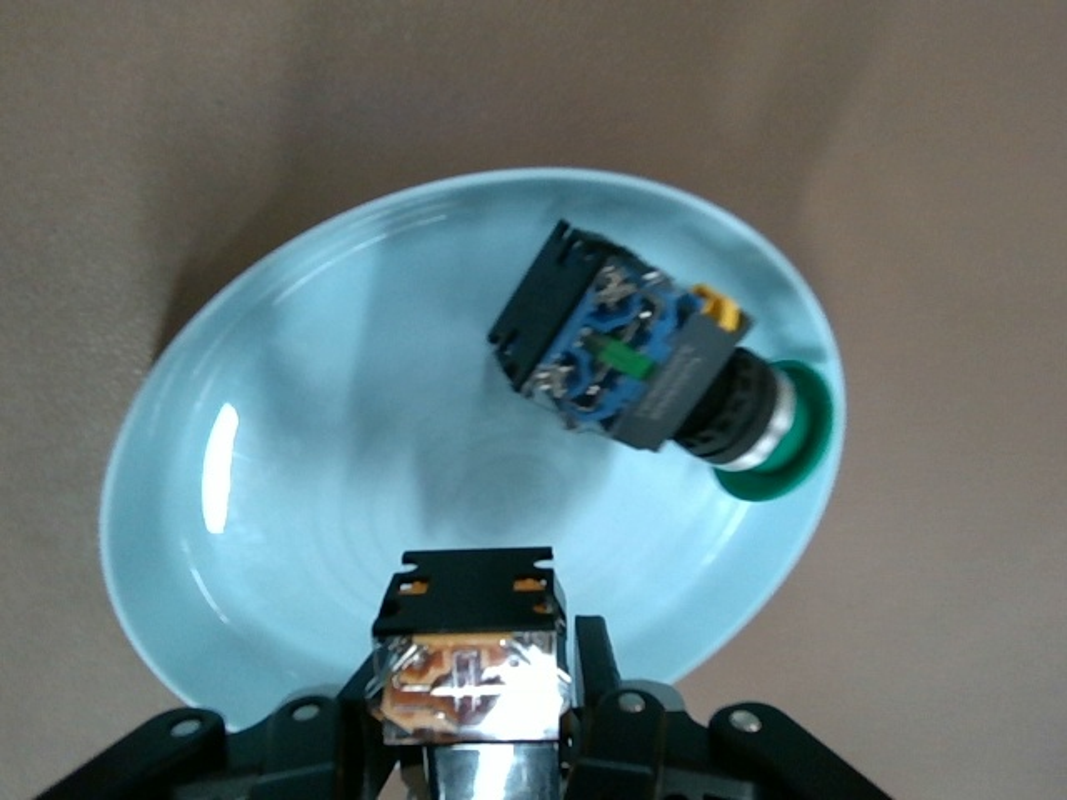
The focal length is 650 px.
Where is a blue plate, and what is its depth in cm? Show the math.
Location: (334, 419)
Endpoints: (106, 478), (844, 399)
Size in the image = √((844 - 106)² + (478 - 399)²) = 742 px
Real size ≈ 16.4 cm
Depth = focal length × real size / size in the image = 650 × 16.4 / 742 = 14.4 cm
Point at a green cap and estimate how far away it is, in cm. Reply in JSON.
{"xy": [807, 437], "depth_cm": 15.3}
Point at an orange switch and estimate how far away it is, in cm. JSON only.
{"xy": [474, 644], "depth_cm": 10.9}
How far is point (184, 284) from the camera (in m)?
0.13
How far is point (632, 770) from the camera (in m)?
0.09
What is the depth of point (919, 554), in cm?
25.4
